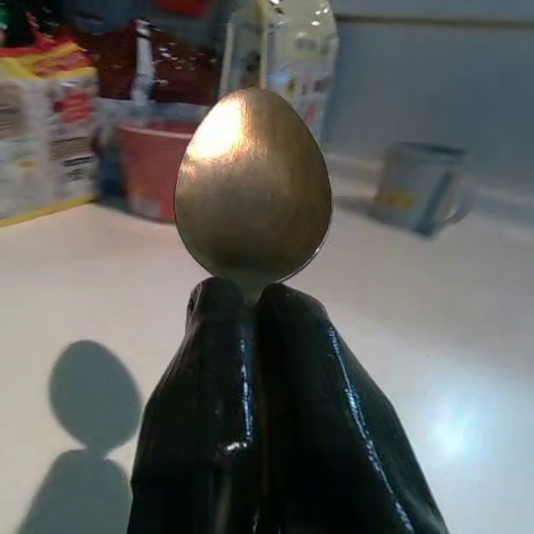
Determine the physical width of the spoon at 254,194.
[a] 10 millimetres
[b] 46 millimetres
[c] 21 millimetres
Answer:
b
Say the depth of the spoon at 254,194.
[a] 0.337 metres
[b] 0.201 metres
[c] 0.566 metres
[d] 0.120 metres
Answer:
d
